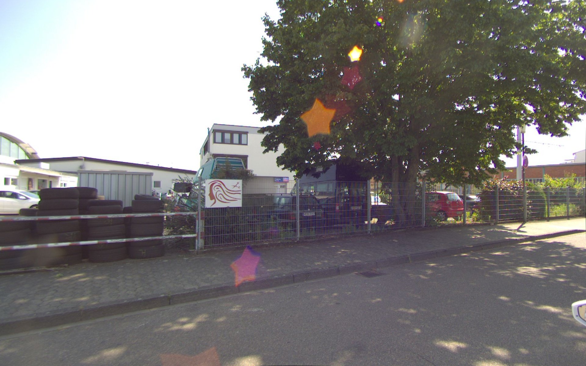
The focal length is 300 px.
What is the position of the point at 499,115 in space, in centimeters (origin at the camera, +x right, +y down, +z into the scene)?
(767, -252, 1129)

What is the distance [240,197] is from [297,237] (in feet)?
6.39

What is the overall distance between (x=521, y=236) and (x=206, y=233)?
974 centimetres

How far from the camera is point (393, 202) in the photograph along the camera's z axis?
35.5 feet

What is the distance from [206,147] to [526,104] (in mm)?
49653

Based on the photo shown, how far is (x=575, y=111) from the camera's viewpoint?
10.5 meters

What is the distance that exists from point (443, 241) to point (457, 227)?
2.86 meters

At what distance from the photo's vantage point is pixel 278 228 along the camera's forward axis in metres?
8.34

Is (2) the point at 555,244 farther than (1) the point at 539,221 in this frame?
No

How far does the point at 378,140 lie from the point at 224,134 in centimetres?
3841

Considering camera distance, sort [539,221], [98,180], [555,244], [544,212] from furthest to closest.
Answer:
[544,212] → [539,221] → [98,180] → [555,244]

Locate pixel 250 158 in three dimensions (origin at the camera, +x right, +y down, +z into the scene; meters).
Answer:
(-6.80, -3.97, 45.92)

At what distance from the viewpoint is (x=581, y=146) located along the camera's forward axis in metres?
49.3

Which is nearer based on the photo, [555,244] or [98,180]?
[555,244]

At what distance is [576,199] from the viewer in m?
18.0

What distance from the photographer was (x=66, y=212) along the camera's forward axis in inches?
216

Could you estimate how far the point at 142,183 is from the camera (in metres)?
10.0

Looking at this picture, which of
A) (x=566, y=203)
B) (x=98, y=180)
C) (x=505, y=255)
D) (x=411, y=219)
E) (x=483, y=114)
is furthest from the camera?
(x=566, y=203)

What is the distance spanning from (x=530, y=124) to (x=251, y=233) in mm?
10010

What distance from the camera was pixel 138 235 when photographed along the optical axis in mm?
5915

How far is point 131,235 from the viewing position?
237 inches

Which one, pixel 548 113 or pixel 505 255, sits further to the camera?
pixel 548 113

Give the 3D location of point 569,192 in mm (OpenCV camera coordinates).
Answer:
(16975, 433, 18606)
